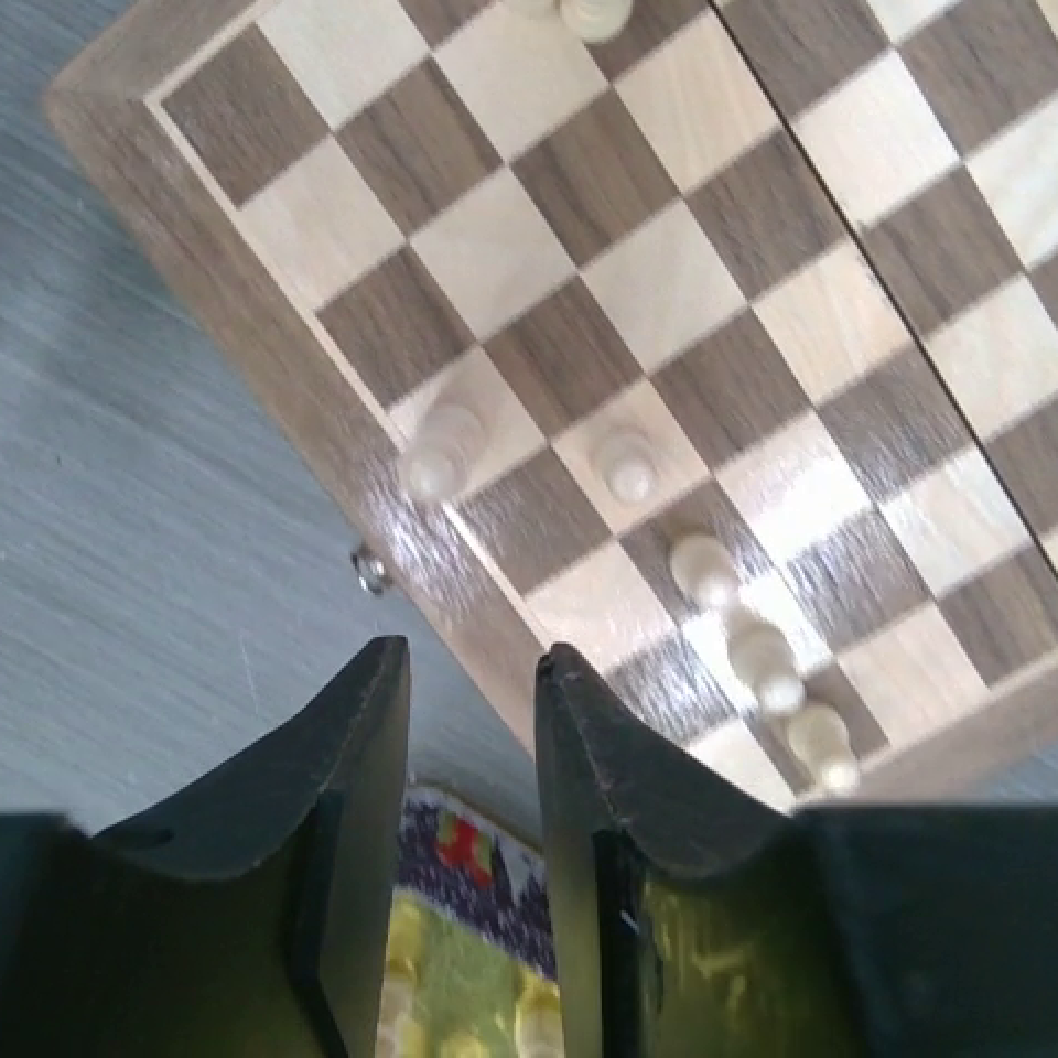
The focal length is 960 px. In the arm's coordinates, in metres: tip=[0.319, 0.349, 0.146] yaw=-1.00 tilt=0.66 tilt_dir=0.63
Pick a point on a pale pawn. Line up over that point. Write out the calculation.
Pale pawn: at (446, 439)
Going straight down, the gripper lands at: (492, 525)
Offset right in the picture ~ -0.012 m
Offset up in the picture ~ 0.023 m
Picture right, in the arm's axes = (cos(yaw), sin(yaw)) = (cos(-1.00), sin(-1.00)) = (0.540, -0.841)
Picture up, in the arm's axes = (-sin(yaw), cos(yaw)) = (0.841, 0.540)
Move = offset right * picture right + offset up * picture up = -0.012 * (0.540, -0.841) + 0.023 * (0.841, 0.540) = (0.013, 0.023) m
Target = tip + move = (0.319, 0.349) + (0.013, 0.023) = (0.332, 0.372) m
Distance to move = sqrt(0.013**2 + 0.023**2) = 0.026 m
Lined up already (within 0.02 m)? 0.026 >= 0.02, so no
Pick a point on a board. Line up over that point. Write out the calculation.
Board: at (779, 232)
Going straight down, the gripper lands at: (492, 525)
Offset right in the picture ~ 0.069 m
Offset up in the picture ~ 0.074 m
Picture right, in the arm's axes = (cos(yaw), sin(yaw)) = (cos(-1.00), sin(-1.00)) = (0.540, -0.841)
Picture up, in the arm's axes = (-sin(yaw), cos(yaw)) = (0.841, 0.540)
Move = offset right * picture right + offset up * picture up = 0.069 * (0.540, -0.841) + 0.074 * (0.841, 0.540) = (0.099, -0.018) m
Target = tip + move = (0.319, 0.349) + (0.099, -0.018) = (0.418, 0.331) m
Distance to move = sqrt(0.099**2 + (-0.018)**2) = 0.101 m
Lined up already (within 0.02 m)? 0.101 >= 0.02, so no
